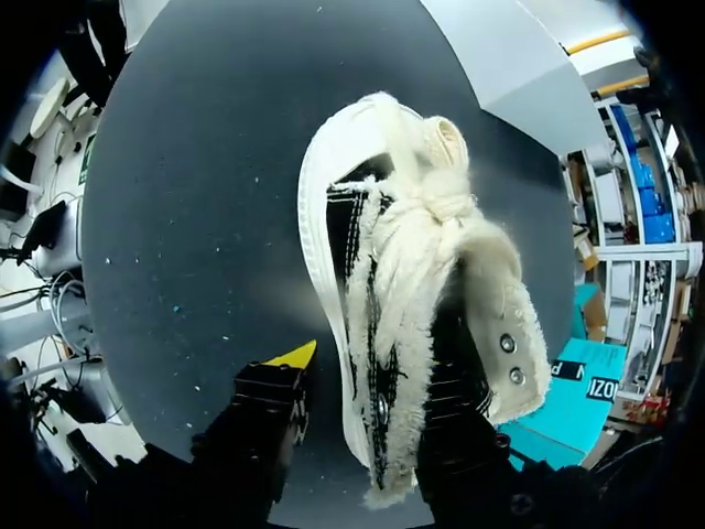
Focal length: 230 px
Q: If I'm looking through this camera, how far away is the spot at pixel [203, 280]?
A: Approx. 11.3 centimeters
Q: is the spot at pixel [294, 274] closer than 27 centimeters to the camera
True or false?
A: True
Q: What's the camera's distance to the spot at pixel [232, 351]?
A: Approx. 11.8 centimeters
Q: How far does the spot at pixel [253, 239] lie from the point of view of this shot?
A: Approx. 12.4 centimeters
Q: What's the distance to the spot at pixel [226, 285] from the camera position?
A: Approx. 11.8 centimeters
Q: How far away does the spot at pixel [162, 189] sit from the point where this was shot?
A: Approx. 10.2 centimeters
